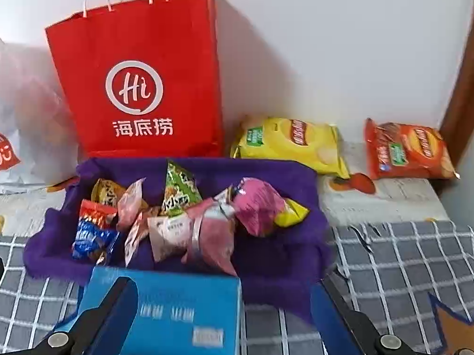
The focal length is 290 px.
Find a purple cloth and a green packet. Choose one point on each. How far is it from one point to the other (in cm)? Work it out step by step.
Purple cloth: at (278, 267), depth: about 32.1 cm
Green packet: at (180, 193), depth: about 36.7 cm
Difference across the image: about 14.4 cm
Depth difference = 36.7 - 32.1 = 4.6 cm
Total distance = sqrt(difference across the image^2 + depth difference^2) = sqrt(14.4^2 + 4.6^2) = 15.1 cm
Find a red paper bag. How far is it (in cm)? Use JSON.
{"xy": [136, 65], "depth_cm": 33.5}
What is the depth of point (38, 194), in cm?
44.9
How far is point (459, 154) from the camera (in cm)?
45.0
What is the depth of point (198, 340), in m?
0.224
